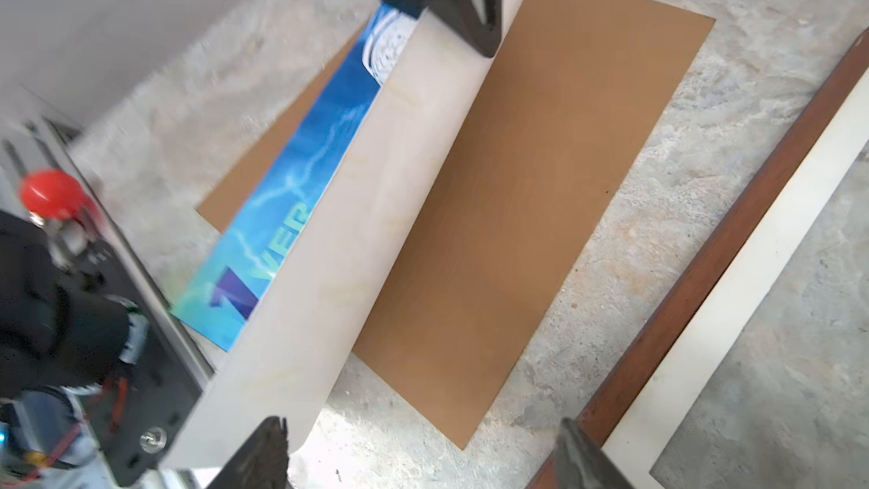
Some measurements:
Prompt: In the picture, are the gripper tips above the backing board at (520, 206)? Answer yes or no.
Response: no

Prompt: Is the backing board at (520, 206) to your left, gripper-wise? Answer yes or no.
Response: no

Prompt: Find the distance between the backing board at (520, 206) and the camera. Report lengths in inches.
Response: 12.3

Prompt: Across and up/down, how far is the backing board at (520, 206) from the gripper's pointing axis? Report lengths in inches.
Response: 3.1 to the right, then 1.8 down

